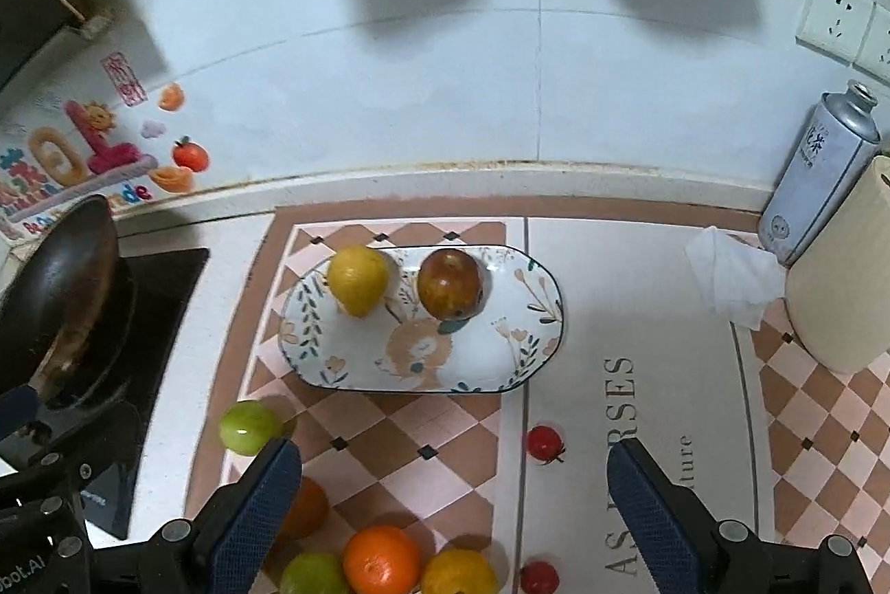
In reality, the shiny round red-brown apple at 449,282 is 0.06 meters wide.
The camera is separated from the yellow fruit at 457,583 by 0.25 meters.
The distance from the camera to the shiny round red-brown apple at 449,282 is 0.36 meters.
